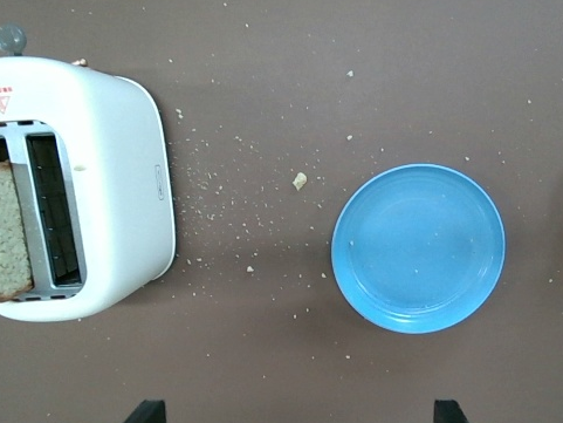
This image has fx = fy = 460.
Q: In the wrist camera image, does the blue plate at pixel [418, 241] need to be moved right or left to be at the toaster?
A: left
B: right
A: A
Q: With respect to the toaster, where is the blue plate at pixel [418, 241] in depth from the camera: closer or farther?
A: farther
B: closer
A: A
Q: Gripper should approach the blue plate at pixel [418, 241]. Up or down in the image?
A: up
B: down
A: A
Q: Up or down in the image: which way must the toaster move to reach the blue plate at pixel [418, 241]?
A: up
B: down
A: B
